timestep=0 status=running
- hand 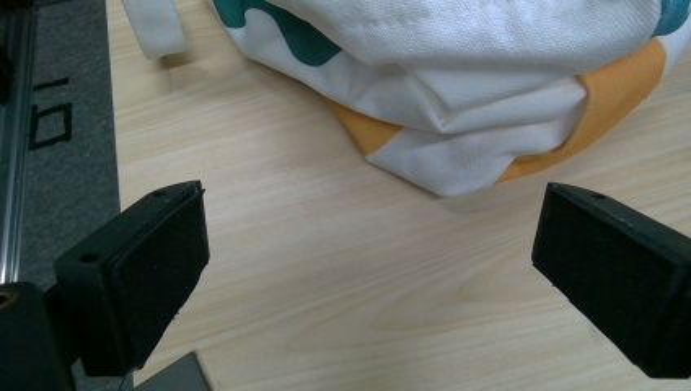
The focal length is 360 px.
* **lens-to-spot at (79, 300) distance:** 2.3 in
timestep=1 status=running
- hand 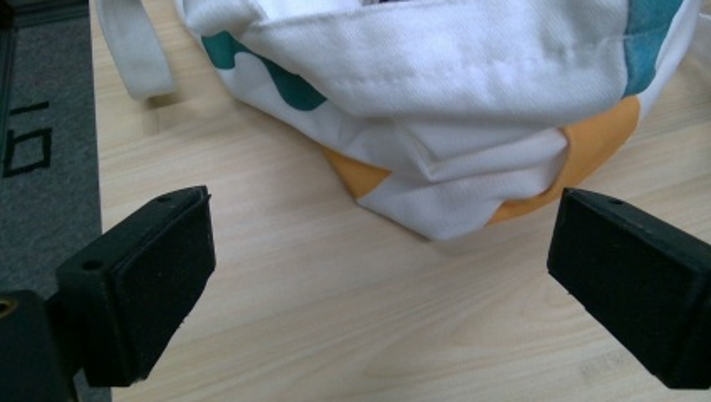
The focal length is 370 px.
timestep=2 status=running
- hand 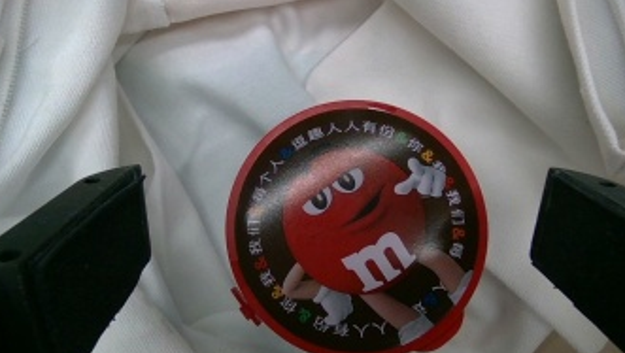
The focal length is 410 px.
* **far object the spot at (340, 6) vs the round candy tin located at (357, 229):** The spot at (340, 6)
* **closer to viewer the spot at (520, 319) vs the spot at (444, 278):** The spot at (444, 278)
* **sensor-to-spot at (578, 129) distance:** 5.9 in
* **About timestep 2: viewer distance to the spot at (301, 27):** 7.6 in
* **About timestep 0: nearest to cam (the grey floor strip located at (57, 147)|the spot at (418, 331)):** The spot at (418, 331)
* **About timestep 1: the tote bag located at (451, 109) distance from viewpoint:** 5.0 in
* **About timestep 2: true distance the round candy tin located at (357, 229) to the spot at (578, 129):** 4.2 in
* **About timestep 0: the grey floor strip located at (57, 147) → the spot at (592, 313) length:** 45.7 in
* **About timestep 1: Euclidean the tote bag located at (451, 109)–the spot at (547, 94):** 1.2 in
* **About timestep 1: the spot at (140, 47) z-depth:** 7.2 in
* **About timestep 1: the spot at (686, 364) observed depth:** 2.5 in
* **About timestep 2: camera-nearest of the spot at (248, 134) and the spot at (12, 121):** The spot at (12, 121)
